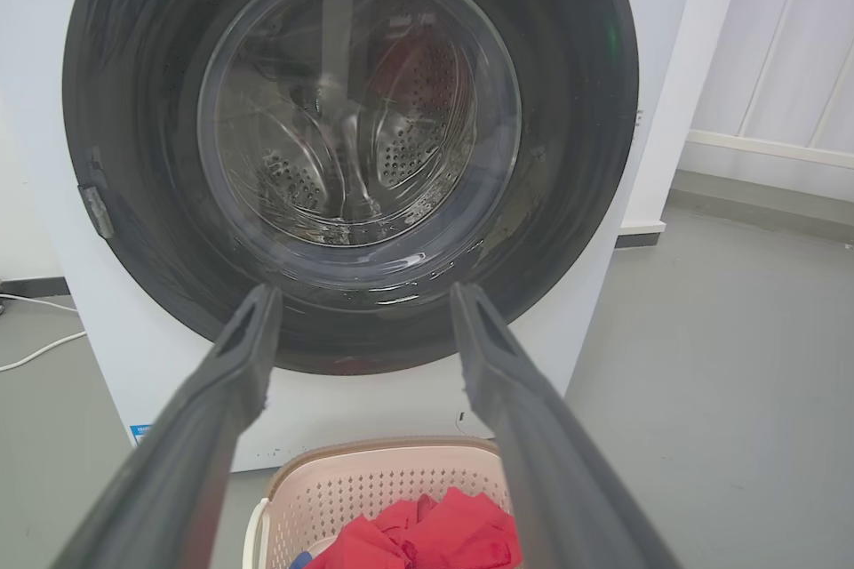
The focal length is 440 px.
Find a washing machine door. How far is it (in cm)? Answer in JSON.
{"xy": [127, 185], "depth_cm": 37.4}
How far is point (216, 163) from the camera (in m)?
0.424
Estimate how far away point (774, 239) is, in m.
1.330
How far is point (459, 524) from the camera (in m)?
0.471
